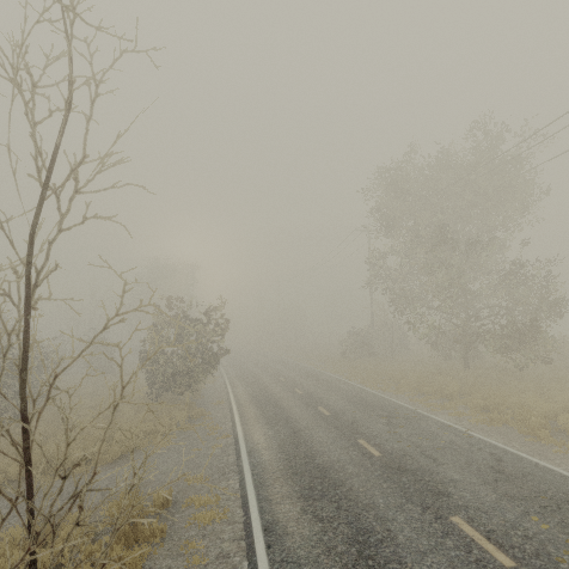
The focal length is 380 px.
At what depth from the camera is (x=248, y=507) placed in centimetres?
843

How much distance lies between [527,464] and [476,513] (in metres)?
3.30

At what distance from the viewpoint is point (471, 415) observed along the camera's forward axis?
47.6 feet

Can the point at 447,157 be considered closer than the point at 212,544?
No

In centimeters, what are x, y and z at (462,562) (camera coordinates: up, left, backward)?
(-432, -275, -582)

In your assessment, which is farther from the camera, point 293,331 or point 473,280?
point 293,331

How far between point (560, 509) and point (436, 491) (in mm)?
2182

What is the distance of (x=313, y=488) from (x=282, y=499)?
2.65ft

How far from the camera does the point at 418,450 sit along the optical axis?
10.7 m

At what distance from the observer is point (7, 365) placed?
18.1m

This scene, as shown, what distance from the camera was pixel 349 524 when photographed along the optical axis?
23.6 ft

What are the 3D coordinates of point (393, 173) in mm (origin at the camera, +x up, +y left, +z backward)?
(6637, -6668, -23477)

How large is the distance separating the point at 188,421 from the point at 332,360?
1827 cm

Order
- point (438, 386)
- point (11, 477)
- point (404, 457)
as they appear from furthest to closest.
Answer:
1. point (438, 386)
2. point (11, 477)
3. point (404, 457)

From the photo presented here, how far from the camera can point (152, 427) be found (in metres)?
15.5

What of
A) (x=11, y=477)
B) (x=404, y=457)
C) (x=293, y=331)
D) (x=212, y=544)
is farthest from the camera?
(x=293, y=331)

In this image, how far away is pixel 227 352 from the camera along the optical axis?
2059 cm

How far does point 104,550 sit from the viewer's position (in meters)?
4.25

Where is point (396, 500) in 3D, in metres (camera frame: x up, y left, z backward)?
(-4.56, -2.35, -7.93)

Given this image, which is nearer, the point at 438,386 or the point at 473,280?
the point at 438,386

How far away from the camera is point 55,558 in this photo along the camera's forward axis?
4.33m

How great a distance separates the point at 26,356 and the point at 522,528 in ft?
27.2
